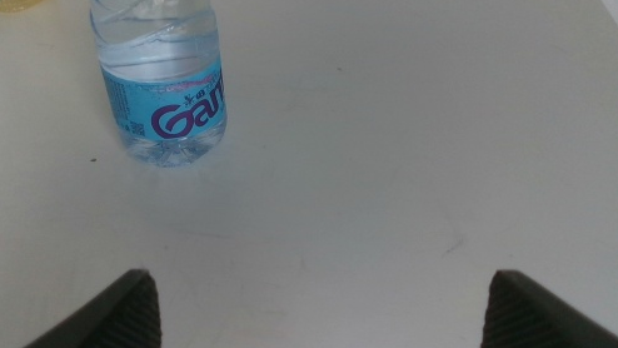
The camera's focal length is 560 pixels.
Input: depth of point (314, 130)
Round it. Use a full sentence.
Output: Measured from the camera, point (314, 130) is 37 cm away.
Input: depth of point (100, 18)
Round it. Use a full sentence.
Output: Measured from the camera, point (100, 18) is 27 cm away.
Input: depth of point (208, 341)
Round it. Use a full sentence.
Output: Measured from the camera, point (208, 341) is 25 cm away.
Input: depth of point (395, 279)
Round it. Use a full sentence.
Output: Measured from the camera, point (395, 279) is 28 cm away.
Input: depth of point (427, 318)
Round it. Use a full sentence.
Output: Measured from the camera, point (427, 318) is 27 cm away.
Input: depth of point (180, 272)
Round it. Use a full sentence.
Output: Measured from the camera, point (180, 272) is 28 cm away.
